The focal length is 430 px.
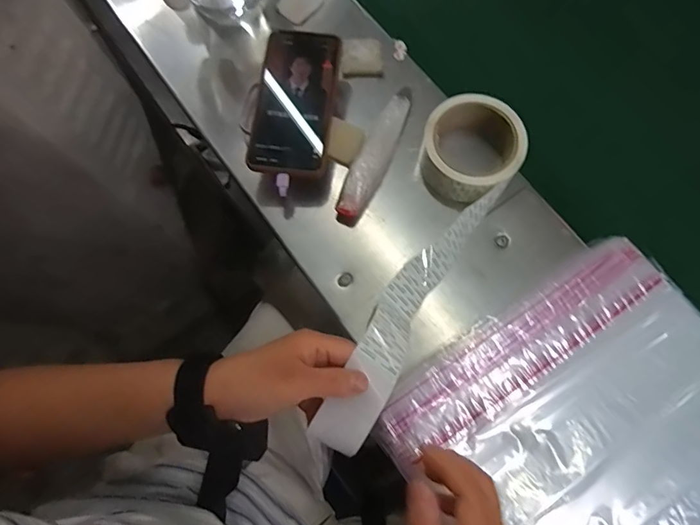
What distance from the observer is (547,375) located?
37.3cm

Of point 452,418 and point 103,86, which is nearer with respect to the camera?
point 452,418

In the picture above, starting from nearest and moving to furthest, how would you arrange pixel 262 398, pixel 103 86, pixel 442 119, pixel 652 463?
1. pixel 262 398
2. pixel 652 463
3. pixel 442 119
4. pixel 103 86

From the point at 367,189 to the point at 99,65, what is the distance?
1.255 feet

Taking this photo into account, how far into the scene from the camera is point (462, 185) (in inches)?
16.16

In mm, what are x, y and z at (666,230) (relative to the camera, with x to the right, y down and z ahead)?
(554, -57, 758)

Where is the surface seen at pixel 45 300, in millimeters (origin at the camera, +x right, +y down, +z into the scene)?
(-534, 66, 760)

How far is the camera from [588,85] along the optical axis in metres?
0.788

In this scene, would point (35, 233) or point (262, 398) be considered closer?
point (262, 398)

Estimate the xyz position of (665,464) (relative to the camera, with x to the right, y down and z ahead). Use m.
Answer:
(0.255, 0.164, 0.350)

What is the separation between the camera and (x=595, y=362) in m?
0.374

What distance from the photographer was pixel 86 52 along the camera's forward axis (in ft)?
1.674

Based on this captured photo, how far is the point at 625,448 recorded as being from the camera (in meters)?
0.353

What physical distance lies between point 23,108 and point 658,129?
3.099ft

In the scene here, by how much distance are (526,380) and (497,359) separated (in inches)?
1.15

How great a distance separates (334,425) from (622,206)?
2.451 feet

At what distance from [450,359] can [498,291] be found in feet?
0.298

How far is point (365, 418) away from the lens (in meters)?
0.317

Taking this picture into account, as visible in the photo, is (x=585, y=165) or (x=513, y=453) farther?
(x=585, y=165)

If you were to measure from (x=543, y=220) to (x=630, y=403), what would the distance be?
18.0 cm

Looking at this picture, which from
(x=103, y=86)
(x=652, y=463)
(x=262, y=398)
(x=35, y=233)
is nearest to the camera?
(x=262, y=398)

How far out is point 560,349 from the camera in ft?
1.243

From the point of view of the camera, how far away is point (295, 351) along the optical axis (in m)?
0.316
